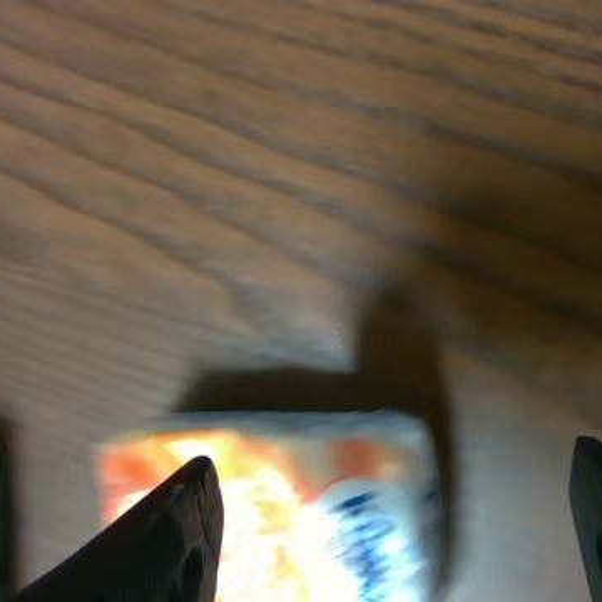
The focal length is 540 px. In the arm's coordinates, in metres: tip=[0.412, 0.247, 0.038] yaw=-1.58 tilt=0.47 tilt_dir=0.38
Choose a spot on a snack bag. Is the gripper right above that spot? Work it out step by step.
Snack bag: at (326, 475)
Where the gripper would land: (403, 452)
Gap right in the picture: about -0.017 m
Gap up in the picture: about -0.006 m
Picture right, in the arm's axes = (cos(yaw), sin(yaw)) = (cos(-1.58), sin(-1.58)) = (-0.009, -1.000)
Picture up, in the arm's axes = (-sin(yaw), cos(yaw)) = (1.000, -0.009)
Move = gap right * picture right + gap up * picture up = -0.017 * (-0.009, -1.000) + (-0.006) * (1.000, -0.009) = (-0.006, 0.017) m
Goal = tip + move = (0.412, 0.247) + (-0.006, 0.017) = (0.406, 0.264) m
Length of the move = sqrt((-0.006)^2 + 0.017^2) = 0.018 m
Lined up (within 0.02 m)? 0.018 < 0.02, so yes
